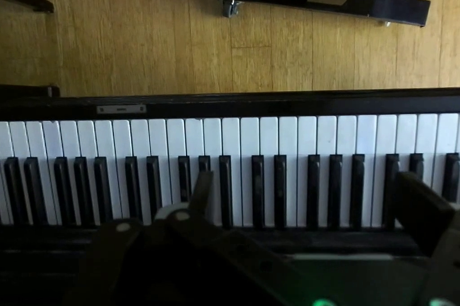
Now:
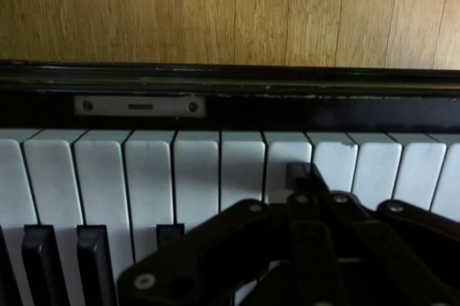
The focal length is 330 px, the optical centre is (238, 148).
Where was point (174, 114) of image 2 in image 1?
[134, 111]
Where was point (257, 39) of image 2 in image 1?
[249, 88]
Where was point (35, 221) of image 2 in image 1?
[79, 155]
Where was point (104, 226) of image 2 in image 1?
[105, 157]
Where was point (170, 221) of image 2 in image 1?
[131, 155]
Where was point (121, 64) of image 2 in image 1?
[120, 96]
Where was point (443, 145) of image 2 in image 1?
[237, 118]
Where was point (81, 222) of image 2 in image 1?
[96, 156]
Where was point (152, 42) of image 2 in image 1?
hidden
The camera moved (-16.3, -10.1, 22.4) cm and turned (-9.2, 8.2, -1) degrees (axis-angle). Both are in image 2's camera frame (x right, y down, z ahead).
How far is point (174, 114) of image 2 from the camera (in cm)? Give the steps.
Match in image 1: (134, 111)
Lens distortion: small
Corrected for the turn = (134, 111) rotated by (9.2, -8.2, 1) degrees = (76, 49)
Disparity in x = 76 - 174 = -98 px
Pixels from centre = 76 - 238 = -162 px
Depth = (focal length * move right - pixels from centre * move ahead) / disparity = (330 * (-16.3) - (-162) * 22.4) / (-98) = (-5379 - (-3628.8)) / (-98) = -1750.2 / (-98) = 17.9 cm
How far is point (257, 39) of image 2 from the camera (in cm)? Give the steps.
Match in image 1: (249, 88)
Lens distortion: small
Corrected for the turn = (249, 88) rotated by (9.2, -8.2, 1) degrees = (203, 30)
Disparity in x = 203 - 257 = -54 px
Pixels from centre = 203 - 238 = -35 px
Depth = (focal length * move right - pixels from centre * move ahead) / disparity = (330 * (-16.3) - (-35) * 22.4) / (-54) = (-5379 - (-784)) / (-54) = -4595 / (-54) = 85.1 cm
